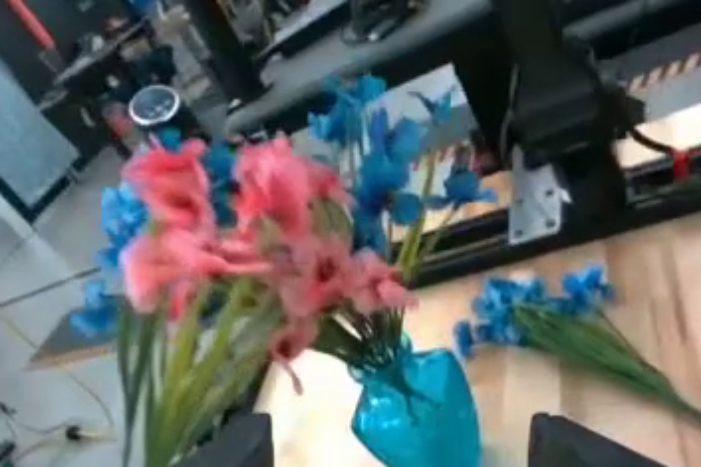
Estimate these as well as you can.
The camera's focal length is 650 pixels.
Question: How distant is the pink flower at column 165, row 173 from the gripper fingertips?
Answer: 7.0 in

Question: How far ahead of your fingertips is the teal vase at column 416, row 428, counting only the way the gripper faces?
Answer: 11.4 in

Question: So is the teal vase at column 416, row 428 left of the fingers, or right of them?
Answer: right

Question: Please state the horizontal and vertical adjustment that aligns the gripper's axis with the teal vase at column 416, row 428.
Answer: 1.4 in to the right, 6.2 in down

